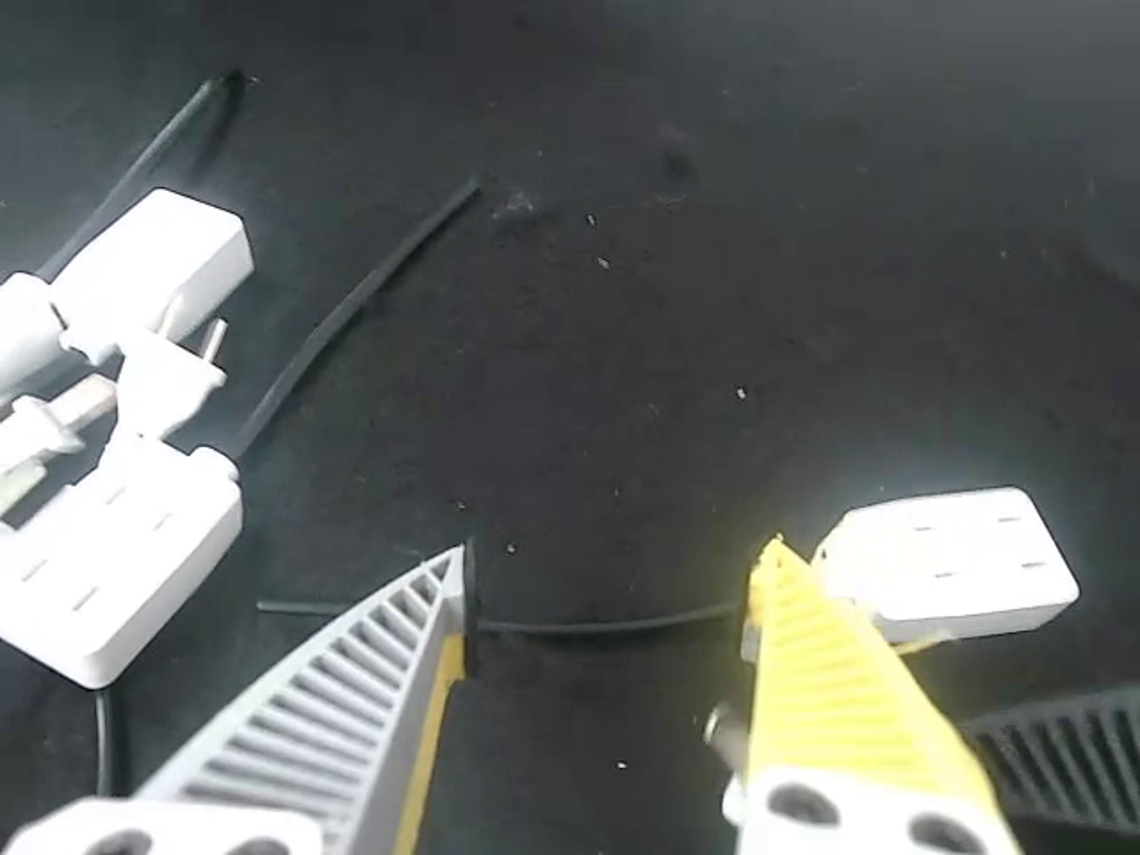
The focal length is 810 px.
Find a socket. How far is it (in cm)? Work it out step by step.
Position in the image: (944, 561)
Edge pixels: (931, 495), (957, 639)
Size in the image = sqrt((957 - 931)**2 + (639 - 495)**2) = 146 px
Real size ~ 3.4 cm
Depth = focal length * real size / size in the image = 810 * 3.4 / 146 = 18.9 cm
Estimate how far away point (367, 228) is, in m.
0.26
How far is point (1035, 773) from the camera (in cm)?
11.4
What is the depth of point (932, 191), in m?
0.29
